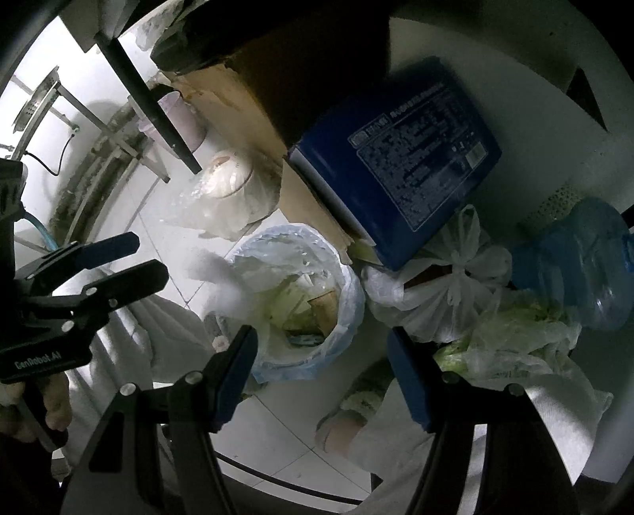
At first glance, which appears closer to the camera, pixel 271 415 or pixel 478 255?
pixel 478 255

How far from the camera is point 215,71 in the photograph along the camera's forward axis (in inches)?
10.44

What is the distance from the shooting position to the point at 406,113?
0.748ft

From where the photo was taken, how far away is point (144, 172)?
38.43 inches

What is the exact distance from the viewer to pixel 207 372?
75 mm

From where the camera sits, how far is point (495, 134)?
0.271 metres

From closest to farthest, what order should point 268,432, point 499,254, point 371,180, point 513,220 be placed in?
point 371,180 → point 499,254 → point 513,220 → point 268,432

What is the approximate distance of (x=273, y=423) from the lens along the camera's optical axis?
0.560 meters

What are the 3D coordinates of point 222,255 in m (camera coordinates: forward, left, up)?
(0.722, 0.310, 0.030)

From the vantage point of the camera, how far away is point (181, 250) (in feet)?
2.530

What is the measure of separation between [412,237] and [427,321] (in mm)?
151

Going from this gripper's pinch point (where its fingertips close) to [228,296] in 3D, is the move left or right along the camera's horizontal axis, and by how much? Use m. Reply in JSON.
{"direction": "left", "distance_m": 0.161}

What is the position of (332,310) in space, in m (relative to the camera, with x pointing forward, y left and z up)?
(0.468, -0.023, -0.088)

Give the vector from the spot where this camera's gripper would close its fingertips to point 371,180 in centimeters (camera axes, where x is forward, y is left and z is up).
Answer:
(10.9, -5.1, 12.4)

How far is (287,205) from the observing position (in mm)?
456

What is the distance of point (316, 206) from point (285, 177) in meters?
0.070

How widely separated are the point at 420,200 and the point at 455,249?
120 millimetres

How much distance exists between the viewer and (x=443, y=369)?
332 millimetres

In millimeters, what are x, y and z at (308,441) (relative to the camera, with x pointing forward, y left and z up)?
(530, 33, -476)

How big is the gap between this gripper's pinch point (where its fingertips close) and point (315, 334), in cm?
38.9

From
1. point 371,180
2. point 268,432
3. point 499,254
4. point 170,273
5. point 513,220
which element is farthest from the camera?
point 170,273

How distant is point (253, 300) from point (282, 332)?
0.342 ft

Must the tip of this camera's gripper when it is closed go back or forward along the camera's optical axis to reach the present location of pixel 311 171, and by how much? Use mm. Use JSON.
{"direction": "forward", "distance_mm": 107}

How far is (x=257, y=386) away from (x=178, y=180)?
2.886 feet

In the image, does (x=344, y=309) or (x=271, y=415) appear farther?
(x=271, y=415)

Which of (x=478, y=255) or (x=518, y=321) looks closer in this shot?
(x=518, y=321)

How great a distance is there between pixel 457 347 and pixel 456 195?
0.234 m
